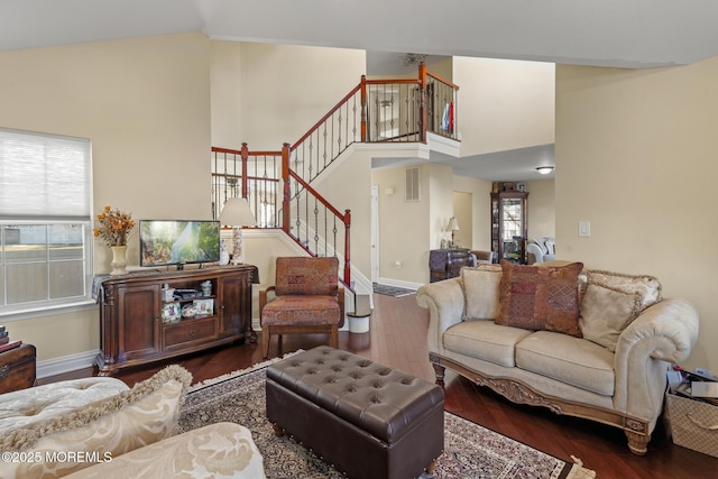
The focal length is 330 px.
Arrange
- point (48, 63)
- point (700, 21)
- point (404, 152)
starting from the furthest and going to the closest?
1. point (404, 152)
2. point (48, 63)
3. point (700, 21)

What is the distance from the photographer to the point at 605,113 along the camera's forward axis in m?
2.86

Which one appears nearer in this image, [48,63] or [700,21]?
[700,21]

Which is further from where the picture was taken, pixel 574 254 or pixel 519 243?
pixel 519 243

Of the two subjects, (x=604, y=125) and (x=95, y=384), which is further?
(x=604, y=125)

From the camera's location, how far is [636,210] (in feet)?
8.89

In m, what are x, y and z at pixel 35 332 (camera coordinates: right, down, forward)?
(-2.74, 0.79, 2.82)

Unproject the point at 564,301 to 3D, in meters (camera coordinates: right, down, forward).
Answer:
(1.51, 0.45, 2.44)

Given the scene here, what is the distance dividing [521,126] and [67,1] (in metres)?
5.67

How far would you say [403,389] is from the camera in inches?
66.7

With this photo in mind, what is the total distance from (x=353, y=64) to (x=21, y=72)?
16.2 feet

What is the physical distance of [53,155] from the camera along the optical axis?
9.39 feet

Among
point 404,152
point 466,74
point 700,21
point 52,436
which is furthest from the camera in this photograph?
point 466,74

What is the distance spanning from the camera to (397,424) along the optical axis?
1.48 meters

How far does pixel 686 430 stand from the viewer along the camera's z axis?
1914mm

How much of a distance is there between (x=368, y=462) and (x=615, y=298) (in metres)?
1.95

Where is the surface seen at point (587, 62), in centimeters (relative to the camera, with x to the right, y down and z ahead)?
(177, -137, 258)

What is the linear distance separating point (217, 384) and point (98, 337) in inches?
56.4

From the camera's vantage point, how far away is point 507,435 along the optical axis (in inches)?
80.8

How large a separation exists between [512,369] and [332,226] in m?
3.51

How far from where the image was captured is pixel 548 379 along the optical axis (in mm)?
2148

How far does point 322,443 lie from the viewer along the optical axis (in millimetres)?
1693

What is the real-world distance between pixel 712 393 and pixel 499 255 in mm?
6815
